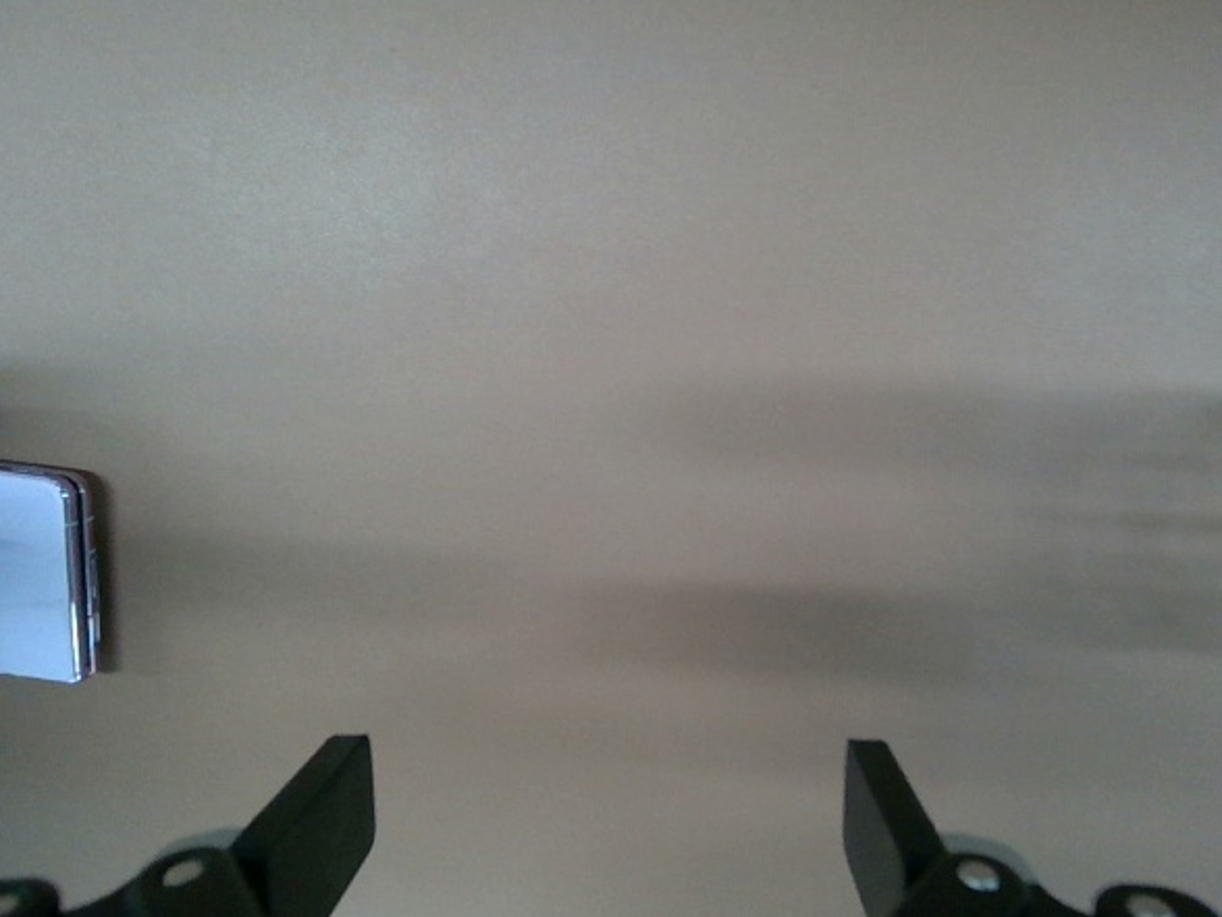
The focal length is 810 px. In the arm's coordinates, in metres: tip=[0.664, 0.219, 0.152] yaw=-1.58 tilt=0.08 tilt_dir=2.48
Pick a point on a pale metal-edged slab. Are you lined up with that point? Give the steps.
Pale metal-edged slab: pixel (40, 572)
Spot straight below the gripper: (657, 549)
Error right in the image ≈ -0.238 m
Error up in the image ≈ -0.005 m
Image right, in the arm's axes = (cos(yaw), sin(yaw)) = (cos(-1.58), sin(-1.58)) = (-0.009, -1.000)
Image up, in the arm's axes = (-sin(yaw), cos(yaw)) = (1.000, -0.009)
Move = error right × image right + error up × image up = -0.238 × (-0.009, -1.000) + (-0.005) × (1.000, -0.009) = (-0.003, 0.238) m
New position = tip + move = (0.664, 0.219) + (-0.003, 0.238) = (0.661, 0.457) m
Length of the move = √((-0.003)² + 0.238²) = 0.238 m
Lined up (within 0.02 m)? 0.238 ≥ 0.02, so no
